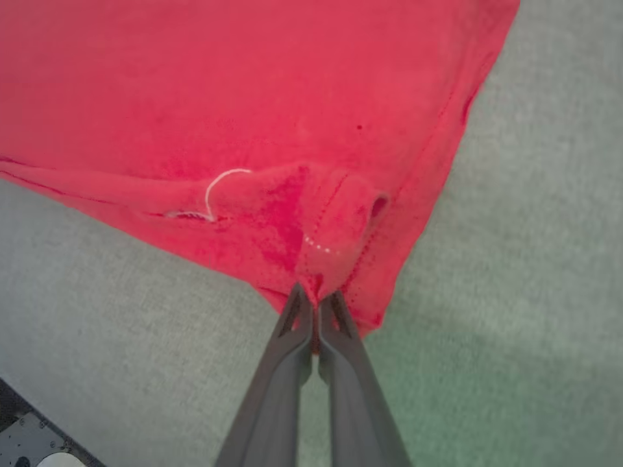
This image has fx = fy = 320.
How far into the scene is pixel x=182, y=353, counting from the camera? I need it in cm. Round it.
About 14 cm from the camera.

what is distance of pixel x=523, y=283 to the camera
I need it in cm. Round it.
Close to 12 cm.

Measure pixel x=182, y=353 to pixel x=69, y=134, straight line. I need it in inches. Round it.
Straight line: 5 in.

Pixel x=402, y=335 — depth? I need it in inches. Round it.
The camera is 5 in from pixel x=402, y=335.

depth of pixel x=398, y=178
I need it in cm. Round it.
Roughly 12 cm.

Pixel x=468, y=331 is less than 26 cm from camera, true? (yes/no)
Yes

